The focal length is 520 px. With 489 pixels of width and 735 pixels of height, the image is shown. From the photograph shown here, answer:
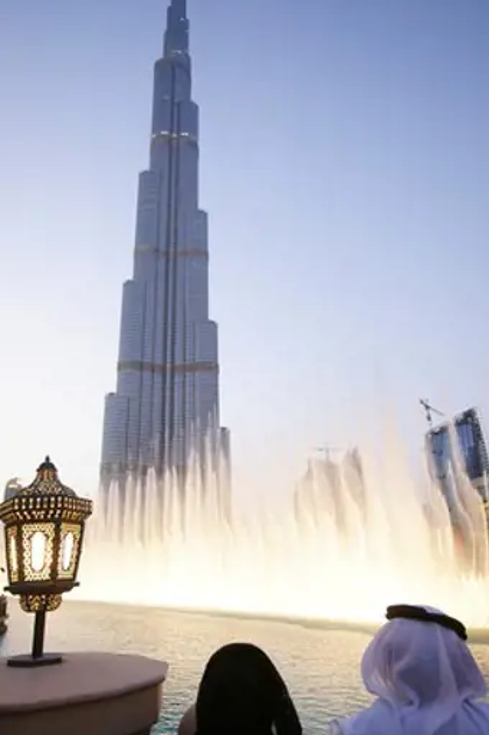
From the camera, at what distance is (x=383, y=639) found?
208 centimetres

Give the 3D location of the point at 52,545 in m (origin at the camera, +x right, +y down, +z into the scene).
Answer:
(-1.05, 1.00, 2.76)

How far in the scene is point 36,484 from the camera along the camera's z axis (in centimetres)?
294

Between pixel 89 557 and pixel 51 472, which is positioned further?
pixel 89 557

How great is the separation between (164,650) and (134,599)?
2389 cm

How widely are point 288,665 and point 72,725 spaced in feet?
38.4

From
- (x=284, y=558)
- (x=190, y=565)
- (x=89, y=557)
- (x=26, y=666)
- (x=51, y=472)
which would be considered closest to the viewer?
(x=26, y=666)

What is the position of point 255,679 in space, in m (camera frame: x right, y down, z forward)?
(0.03, 1.00, 1.59)

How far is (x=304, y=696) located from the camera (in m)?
9.14

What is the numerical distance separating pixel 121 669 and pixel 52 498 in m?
0.97

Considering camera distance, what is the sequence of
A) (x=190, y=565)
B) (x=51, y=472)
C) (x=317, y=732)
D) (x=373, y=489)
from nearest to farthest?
(x=51, y=472) < (x=317, y=732) < (x=373, y=489) < (x=190, y=565)

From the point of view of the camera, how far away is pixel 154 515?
42.2 metres

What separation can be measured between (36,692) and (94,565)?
145ft

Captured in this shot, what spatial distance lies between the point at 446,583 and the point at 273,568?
10913mm

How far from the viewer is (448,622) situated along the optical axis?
2072 millimetres

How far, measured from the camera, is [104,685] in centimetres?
198

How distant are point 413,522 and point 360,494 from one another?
315 cm

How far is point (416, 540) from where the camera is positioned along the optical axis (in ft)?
72.6

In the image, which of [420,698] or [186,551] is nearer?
[420,698]

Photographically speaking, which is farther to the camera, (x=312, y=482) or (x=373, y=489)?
(x=312, y=482)

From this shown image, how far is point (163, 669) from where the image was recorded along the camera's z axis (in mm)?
2394

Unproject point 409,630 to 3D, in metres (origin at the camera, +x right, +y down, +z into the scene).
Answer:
(0.65, 1.06, 2.02)

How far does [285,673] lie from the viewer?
10.9 meters
